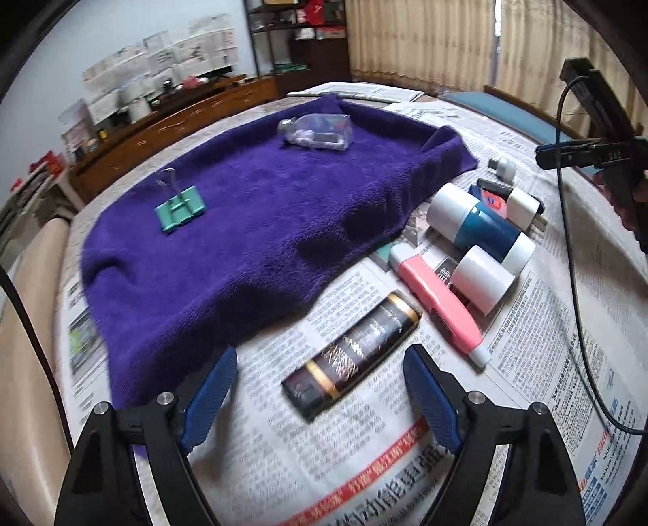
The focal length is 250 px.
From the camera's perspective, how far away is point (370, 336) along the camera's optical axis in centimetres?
11.8

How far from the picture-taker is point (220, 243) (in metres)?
0.172

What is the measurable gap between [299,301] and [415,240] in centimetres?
9.3

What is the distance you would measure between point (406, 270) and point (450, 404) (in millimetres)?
84

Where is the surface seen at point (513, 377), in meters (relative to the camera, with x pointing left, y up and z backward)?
(-0.108, -0.054, -0.101)

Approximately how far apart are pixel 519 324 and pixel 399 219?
0.108 m

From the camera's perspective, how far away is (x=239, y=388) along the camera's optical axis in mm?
116

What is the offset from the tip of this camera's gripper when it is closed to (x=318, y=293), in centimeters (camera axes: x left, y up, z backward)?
(0.1, 2.8, -1.3)

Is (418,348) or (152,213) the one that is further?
(152,213)

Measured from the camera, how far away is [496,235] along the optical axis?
121mm

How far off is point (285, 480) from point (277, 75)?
251.7 centimetres

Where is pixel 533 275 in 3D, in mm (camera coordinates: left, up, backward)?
(-159, 5, -135)

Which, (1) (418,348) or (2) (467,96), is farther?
(2) (467,96)

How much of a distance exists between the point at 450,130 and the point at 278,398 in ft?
0.895

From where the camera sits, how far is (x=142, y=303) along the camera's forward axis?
0.140 m

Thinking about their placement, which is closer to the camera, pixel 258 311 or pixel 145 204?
pixel 258 311

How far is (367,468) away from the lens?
0.088 meters

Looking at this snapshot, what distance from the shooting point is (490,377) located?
0.104 meters

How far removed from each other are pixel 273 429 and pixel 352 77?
3.160 meters

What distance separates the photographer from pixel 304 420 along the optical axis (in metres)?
0.105

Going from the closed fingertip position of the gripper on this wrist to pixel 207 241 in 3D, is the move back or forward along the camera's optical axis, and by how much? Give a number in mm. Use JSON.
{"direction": "forward", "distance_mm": 45}

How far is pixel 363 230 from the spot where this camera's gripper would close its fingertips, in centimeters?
7.2

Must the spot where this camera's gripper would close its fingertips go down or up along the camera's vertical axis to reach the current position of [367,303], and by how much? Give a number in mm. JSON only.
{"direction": "up", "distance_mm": 23}

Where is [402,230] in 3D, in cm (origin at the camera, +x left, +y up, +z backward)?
(-5.8, 3.7, -16.7)

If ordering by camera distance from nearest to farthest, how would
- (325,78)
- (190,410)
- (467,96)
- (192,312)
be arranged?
1. (190,410)
2. (192,312)
3. (467,96)
4. (325,78)

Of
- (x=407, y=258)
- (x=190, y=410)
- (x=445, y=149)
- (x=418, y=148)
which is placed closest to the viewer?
(x=190, y=410)

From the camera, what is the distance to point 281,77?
1676mm
